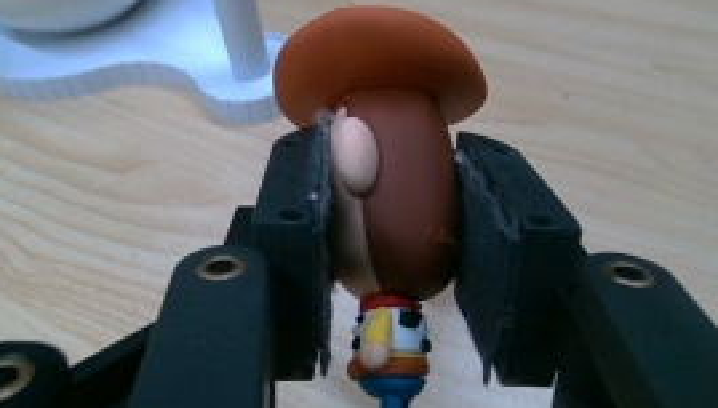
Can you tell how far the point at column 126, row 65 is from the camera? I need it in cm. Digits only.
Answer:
31.2
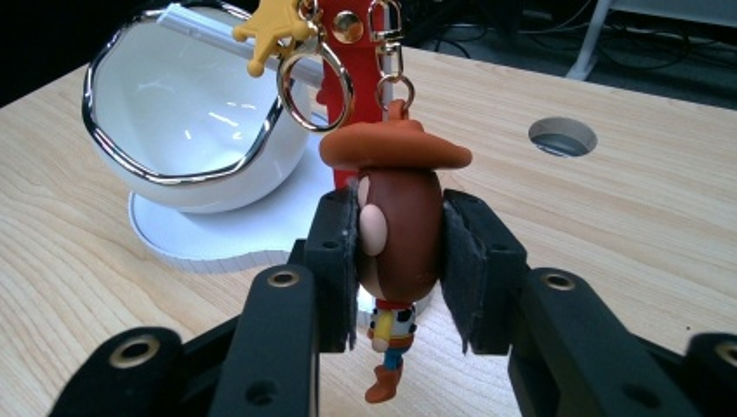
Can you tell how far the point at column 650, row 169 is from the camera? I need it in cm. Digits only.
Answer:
26.6
